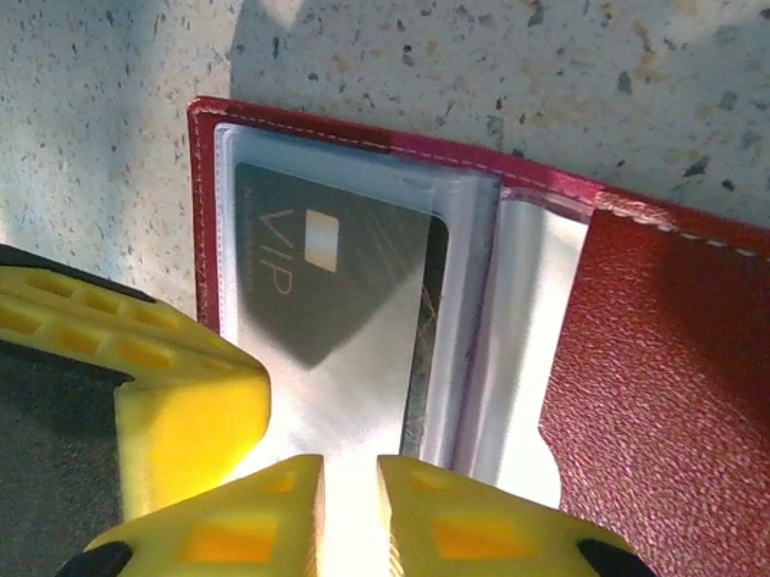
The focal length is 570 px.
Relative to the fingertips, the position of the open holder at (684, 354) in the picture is higher.
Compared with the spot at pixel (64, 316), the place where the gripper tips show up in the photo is lower.
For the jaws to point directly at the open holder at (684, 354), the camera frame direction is up.
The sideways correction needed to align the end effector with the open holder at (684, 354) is 0.046 m right.
